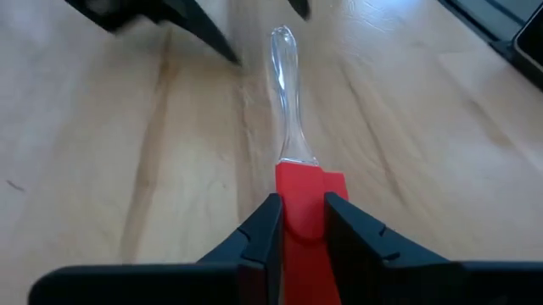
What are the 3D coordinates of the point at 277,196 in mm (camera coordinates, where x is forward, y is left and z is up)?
(102, -2, -15)

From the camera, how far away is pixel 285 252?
92 millimetres

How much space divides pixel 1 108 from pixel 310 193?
19.2 centimetres

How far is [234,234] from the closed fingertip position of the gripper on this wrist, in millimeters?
43

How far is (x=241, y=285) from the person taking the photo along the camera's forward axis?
0.038 metres

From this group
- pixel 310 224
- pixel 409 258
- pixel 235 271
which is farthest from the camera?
pixel 310 224

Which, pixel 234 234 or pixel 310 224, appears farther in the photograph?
pixel 310 224

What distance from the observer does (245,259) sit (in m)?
0.059

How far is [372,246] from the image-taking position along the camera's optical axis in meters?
0.064

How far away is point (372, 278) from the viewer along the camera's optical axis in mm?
62

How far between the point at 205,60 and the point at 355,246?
0.549 feet

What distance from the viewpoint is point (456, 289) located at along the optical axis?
0.037 meters

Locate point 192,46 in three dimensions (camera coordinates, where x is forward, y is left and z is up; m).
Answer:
(0.202, 0.060, 0.081)

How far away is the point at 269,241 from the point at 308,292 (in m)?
0.033

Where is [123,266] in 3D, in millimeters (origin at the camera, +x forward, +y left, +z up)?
(37, 20, -15)

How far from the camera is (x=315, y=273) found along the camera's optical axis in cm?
9.0

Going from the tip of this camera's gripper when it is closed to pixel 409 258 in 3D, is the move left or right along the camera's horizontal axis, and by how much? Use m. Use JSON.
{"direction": "right", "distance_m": 0.019}

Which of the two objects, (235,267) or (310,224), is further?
(310,224)

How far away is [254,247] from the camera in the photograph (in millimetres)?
64

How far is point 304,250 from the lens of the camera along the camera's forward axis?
94 mm

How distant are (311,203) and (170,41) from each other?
6.76 inches

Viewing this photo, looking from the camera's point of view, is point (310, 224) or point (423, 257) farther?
point (310, 224)

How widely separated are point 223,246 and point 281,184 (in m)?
0.045

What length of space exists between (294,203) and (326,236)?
1.6 centimetres

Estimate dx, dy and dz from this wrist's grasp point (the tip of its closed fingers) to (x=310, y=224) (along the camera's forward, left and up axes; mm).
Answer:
(-12, -3, -5)

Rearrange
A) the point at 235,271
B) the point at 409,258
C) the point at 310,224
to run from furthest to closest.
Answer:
the point at 310,224, the point at 409,258, the point at 235,271
